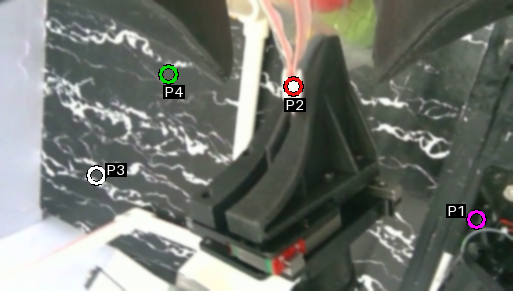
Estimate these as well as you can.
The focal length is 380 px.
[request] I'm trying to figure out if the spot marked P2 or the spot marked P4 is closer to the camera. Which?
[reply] the spot marked P2
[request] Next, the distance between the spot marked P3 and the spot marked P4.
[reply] 26 cm
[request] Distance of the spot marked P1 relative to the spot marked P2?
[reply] 36 cm
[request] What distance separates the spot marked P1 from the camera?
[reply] 43 cm
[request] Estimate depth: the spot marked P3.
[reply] 73 cm
